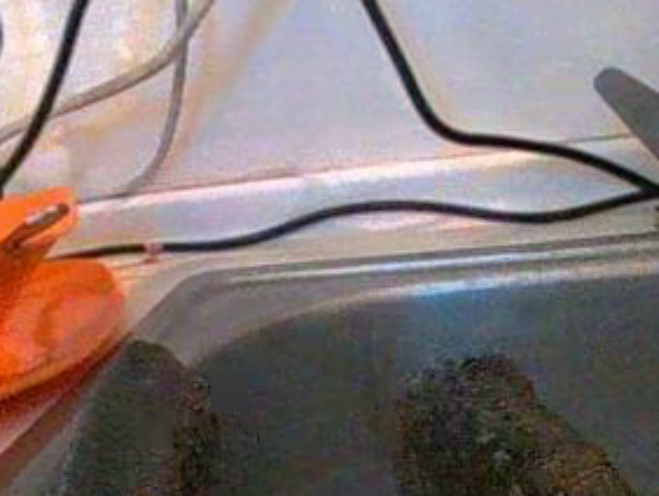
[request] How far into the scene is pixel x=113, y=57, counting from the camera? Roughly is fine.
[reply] 53 cm, roughly.
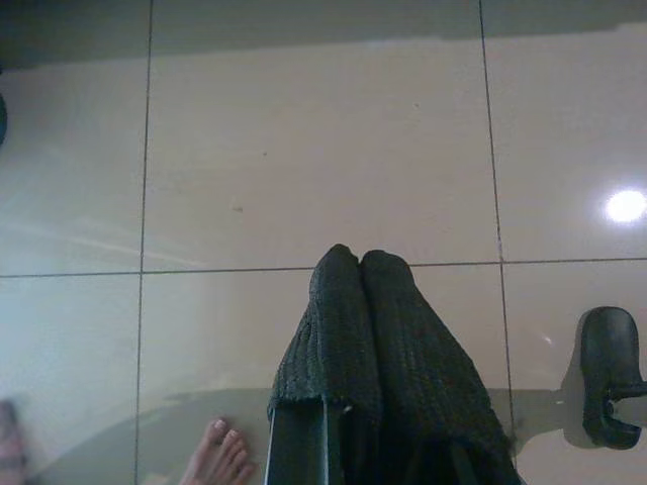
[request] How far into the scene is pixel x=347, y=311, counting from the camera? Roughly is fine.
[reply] 7 cm, roughly.
